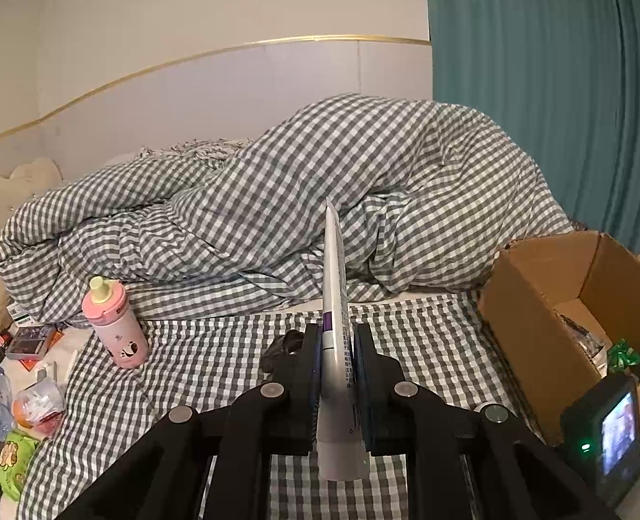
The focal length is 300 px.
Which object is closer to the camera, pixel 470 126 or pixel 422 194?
pixel 422 194

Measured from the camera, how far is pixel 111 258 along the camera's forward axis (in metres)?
0.46

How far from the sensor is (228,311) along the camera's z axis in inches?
19.90

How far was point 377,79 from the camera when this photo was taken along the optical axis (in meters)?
1.08

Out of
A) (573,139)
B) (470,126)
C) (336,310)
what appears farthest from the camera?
(573,139)

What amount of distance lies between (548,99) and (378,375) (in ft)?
6.25

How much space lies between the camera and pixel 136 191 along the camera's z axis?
0.50 metres

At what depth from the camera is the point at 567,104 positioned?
1.14 metres

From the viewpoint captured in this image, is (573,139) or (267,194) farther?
(573,139)

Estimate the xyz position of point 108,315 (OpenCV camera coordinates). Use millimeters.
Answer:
(-319, 83, 361)

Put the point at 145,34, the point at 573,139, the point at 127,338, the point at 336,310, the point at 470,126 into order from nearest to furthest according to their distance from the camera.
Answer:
the point at 336,310
the point at 127,338
the point at 470,126
the point at 145,34
the point at 573,139

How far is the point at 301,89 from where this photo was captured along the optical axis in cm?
109.8

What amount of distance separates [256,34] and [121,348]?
1210 mm

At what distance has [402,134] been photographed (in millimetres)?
435

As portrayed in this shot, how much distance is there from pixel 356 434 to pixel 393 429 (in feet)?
0.15

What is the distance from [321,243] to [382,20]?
3.618 ft

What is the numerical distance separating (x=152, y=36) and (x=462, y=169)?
4.521ft

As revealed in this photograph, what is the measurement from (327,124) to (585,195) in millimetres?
2114

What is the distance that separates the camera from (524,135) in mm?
1274

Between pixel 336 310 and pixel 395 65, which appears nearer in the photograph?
pixel 336 310

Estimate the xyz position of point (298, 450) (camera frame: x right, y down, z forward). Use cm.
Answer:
(-0.6, 4.6, 6.2)

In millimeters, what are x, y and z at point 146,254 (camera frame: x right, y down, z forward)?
(-298, -9, 451)

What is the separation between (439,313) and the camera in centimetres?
46.8
